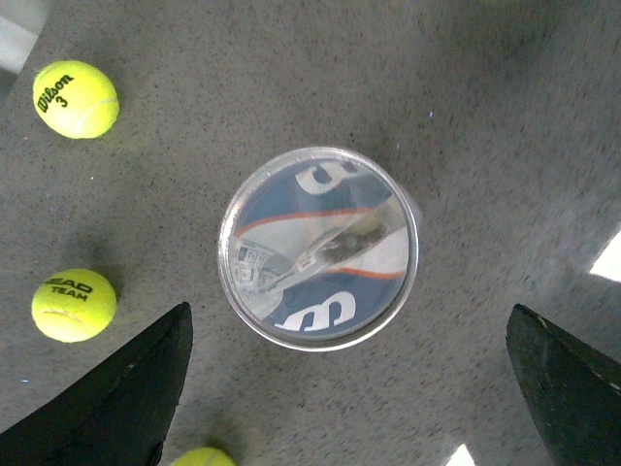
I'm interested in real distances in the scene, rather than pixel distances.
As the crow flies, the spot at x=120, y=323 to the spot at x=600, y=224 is 437 mm.
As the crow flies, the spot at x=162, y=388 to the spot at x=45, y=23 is 478 mm.
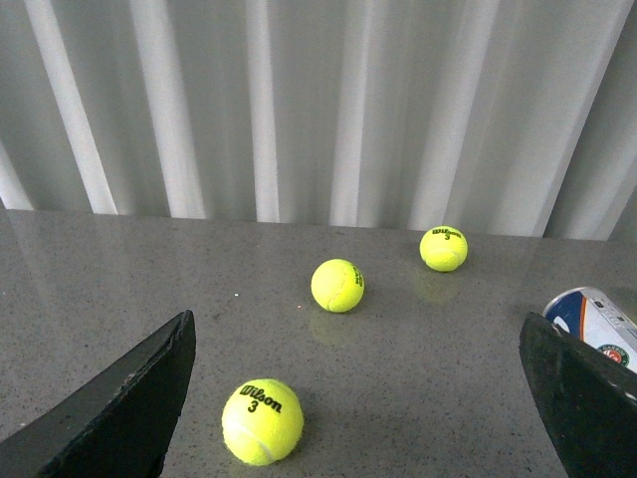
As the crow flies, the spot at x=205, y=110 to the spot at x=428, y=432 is 534 mm.
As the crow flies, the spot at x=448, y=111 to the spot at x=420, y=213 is 178 mm.
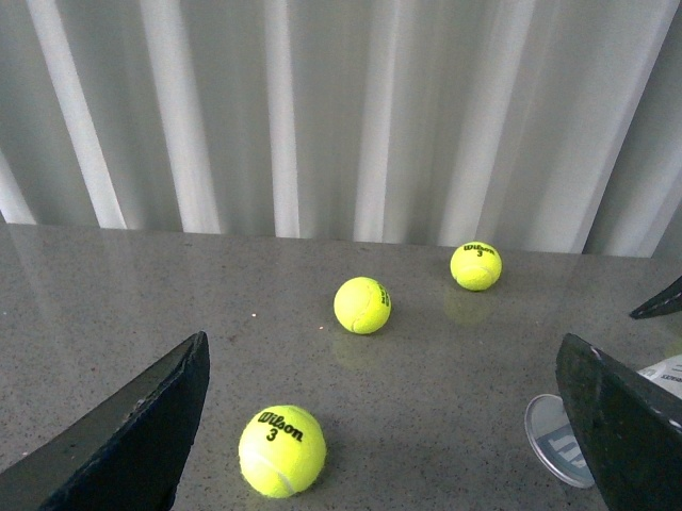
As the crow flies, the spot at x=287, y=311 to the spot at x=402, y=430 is 211 mm.
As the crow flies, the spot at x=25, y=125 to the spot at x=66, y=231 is 167 mm.
